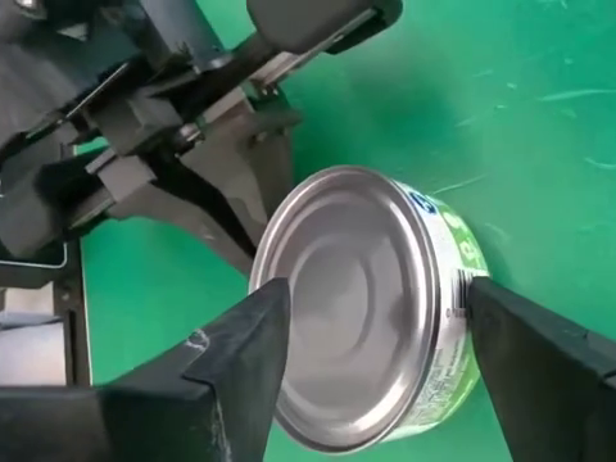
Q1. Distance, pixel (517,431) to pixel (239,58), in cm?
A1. Approximately 13.1 centimetres.

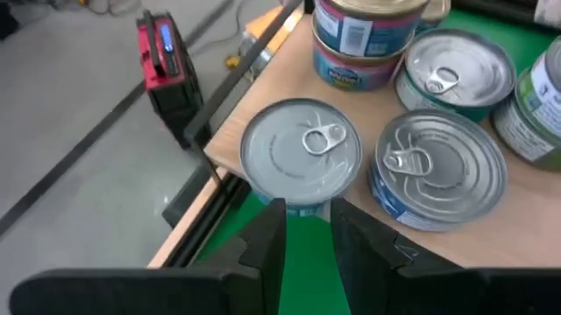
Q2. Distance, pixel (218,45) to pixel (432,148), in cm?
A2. Approximately 167.2 centimetres.

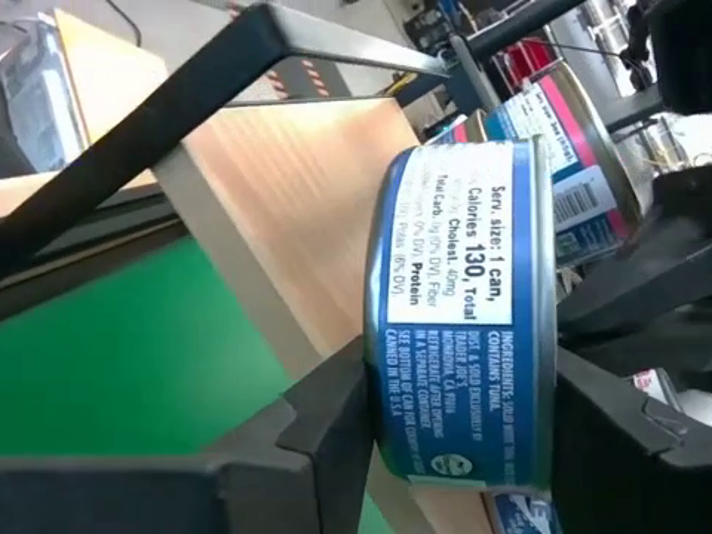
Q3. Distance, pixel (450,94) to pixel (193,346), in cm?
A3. Approximately 80.4 centimetres.

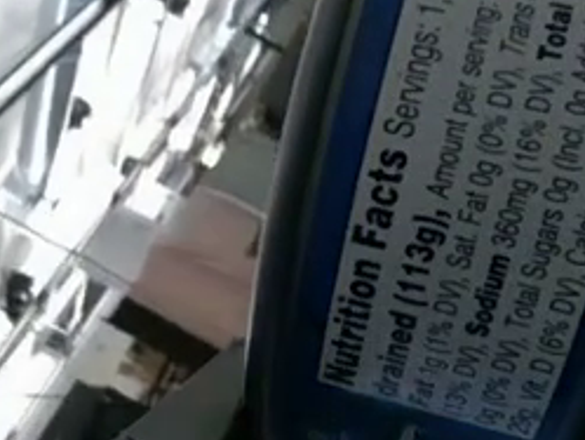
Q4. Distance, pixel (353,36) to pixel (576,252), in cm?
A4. Approximately 2.8 centimetres.

